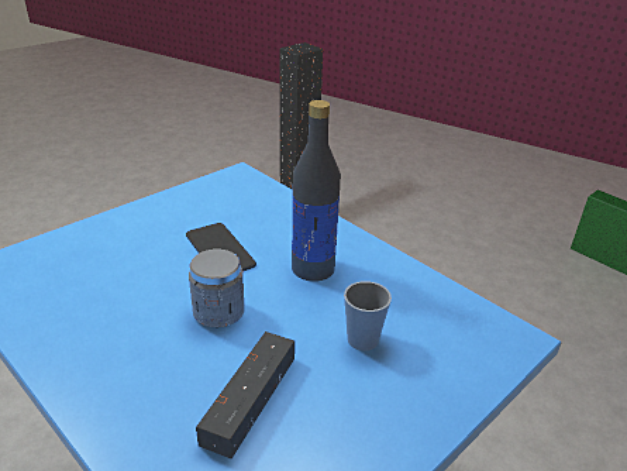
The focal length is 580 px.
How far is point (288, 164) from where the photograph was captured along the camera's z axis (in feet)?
8.126

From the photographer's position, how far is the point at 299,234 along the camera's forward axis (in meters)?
0.956

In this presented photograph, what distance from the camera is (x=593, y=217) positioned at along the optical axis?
2544mm

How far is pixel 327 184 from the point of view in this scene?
898 millimetres

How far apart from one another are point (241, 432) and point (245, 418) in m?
0.018

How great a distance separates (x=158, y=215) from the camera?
115.8 centimetres

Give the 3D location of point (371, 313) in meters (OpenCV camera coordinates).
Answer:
(0.081, 0.109, 0.809)

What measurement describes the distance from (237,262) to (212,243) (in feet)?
0.698

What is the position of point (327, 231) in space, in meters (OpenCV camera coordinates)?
(0.023, -0.006, 0.948)

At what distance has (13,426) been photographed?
179.6 cm

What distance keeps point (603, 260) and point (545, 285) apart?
35.8 cm

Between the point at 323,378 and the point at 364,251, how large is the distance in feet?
1.057

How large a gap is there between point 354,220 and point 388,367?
201.8 centimetres

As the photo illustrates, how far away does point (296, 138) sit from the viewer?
7.789 feet

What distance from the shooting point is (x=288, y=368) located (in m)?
0.826

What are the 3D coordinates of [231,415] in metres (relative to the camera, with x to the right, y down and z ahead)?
(-0.100, 0.220, 0.712)

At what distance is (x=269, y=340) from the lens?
82.2 centimetres

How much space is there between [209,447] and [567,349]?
1.792 meters
